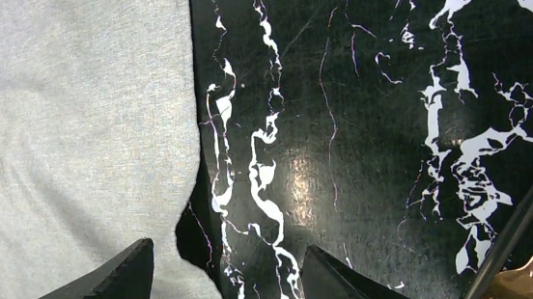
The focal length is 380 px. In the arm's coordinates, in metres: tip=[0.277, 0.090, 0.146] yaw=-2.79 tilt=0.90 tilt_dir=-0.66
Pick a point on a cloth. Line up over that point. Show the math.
Cloth: at (60, 64)
Where the gripper would land: (335, 204)
Offset right in the image ~ -0.292 m
Offset up in the image ~ 0.128 m
Image right, in the arm's axes = (cos(yaw), sin(yaw)) = (cos(-2.79), sin(-2.79)) = (-0.939, -0.344)
Image up, in the arm's axes = (-sin(yaw), cos(yaw)) = (0.344, -0.939)
Move = offset right * image right + offset up * image up = -0.292 * (-0.939, -0.344) + 0.128 * (0.344, -0.939) = (0.318, -0.020) m
Goal = tip + move = (0.277, 0.090) + (0.318, -0.020) = (0.595, 0.070) m
Distance to move = sqrt(0.318**2 + (-0.020)**2) = 0.319 m
Lined up already (within 0.02 m)? 0.319 >= 0.02, so no
